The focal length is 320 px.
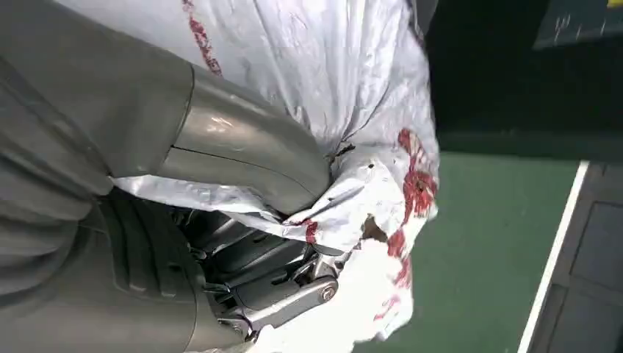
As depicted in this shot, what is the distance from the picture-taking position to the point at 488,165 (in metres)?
0.33

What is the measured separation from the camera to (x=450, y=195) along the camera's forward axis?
30.7cm

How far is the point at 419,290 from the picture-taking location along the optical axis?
307 millimetres
